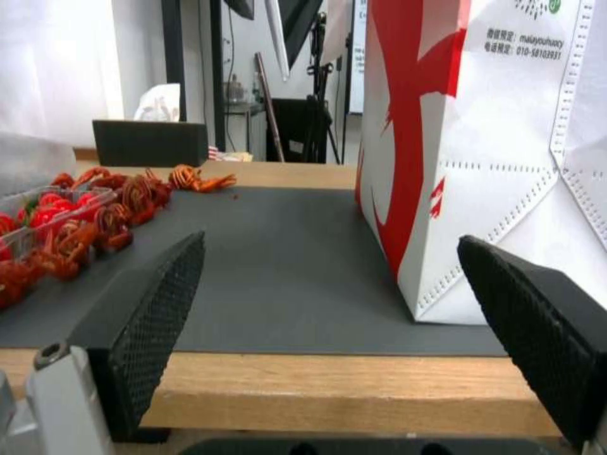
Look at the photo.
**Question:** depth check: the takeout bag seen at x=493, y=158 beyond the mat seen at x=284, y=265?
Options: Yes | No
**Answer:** No

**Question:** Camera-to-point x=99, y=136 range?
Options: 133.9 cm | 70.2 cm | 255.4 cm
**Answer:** 70.2 cm

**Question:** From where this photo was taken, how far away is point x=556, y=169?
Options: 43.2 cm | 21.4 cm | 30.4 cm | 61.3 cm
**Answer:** 21.4 cm

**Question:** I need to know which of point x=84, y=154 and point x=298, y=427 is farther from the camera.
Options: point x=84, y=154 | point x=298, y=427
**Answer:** point x=84, y=154

